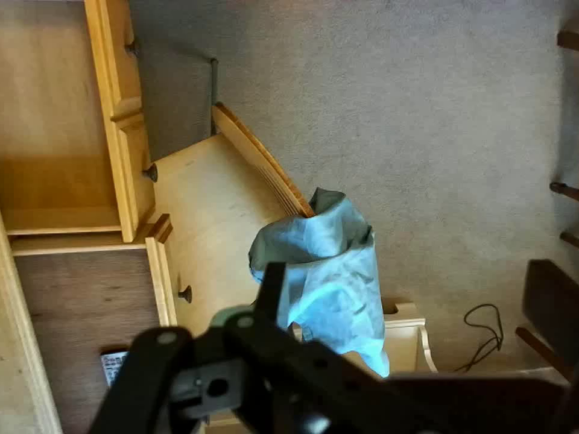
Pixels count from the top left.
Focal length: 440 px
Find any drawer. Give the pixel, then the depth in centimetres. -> (52, 108), 73.3 centimeters
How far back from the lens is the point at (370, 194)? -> 142.4 centimeters
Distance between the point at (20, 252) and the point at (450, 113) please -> 118.1 centimeters
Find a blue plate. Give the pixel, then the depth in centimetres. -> not visible
